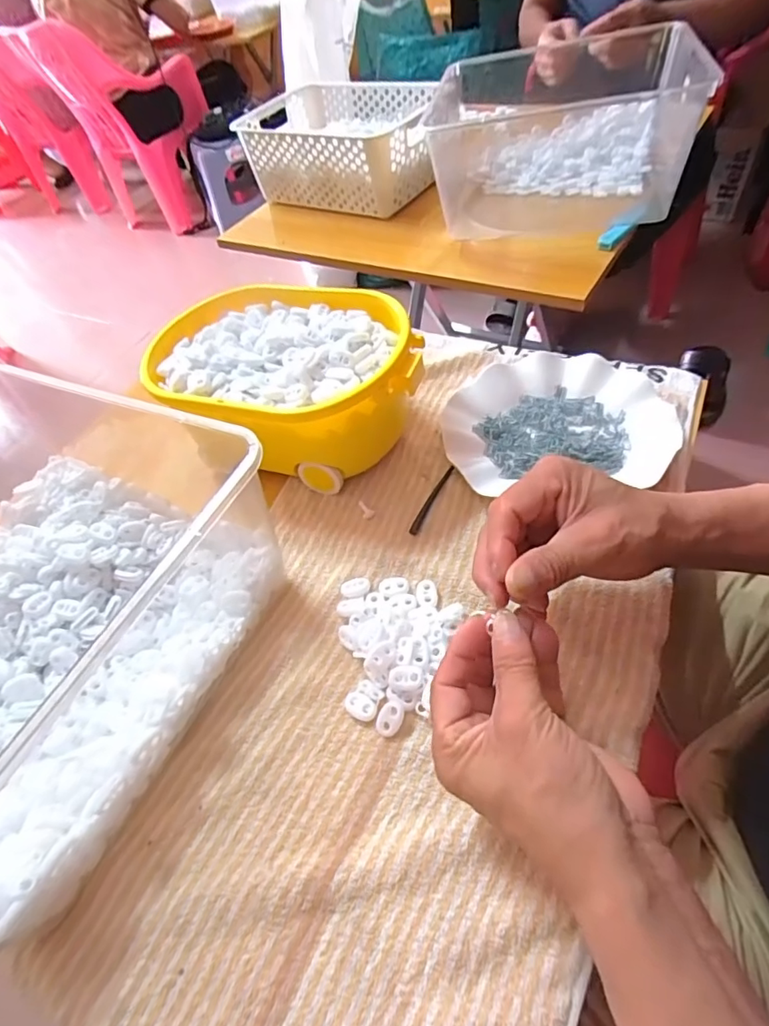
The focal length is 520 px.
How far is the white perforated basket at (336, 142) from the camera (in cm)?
83.1
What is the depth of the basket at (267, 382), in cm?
47.8
